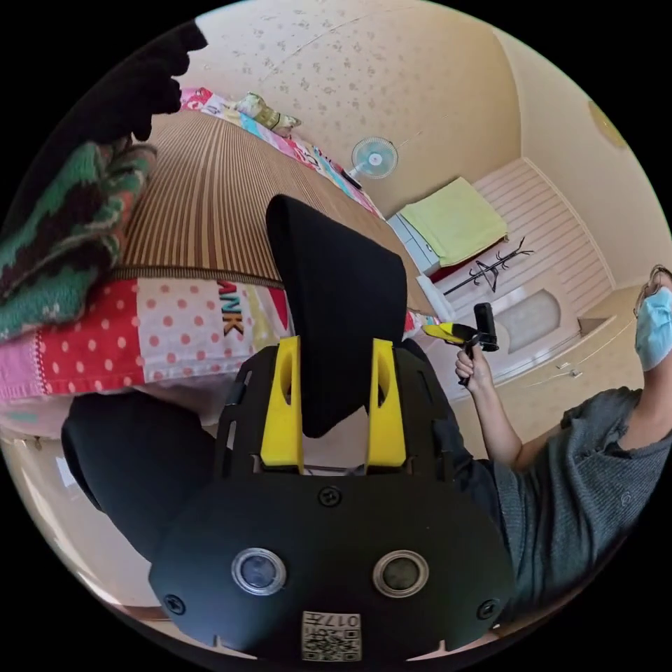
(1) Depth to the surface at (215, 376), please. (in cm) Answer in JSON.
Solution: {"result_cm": 18.6}
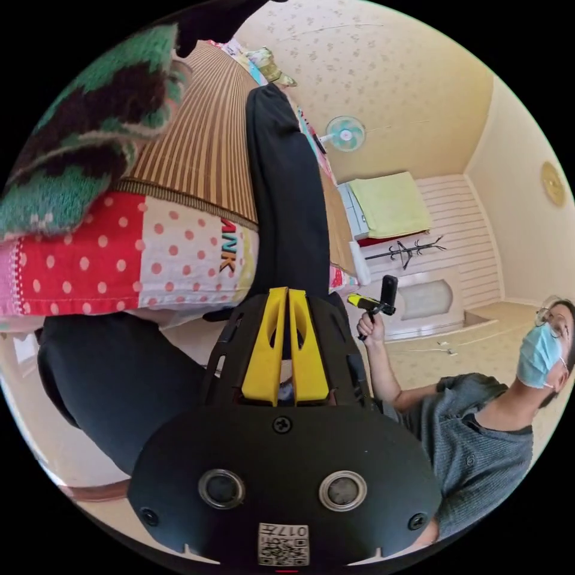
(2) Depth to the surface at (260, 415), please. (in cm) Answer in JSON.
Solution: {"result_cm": 4.8}
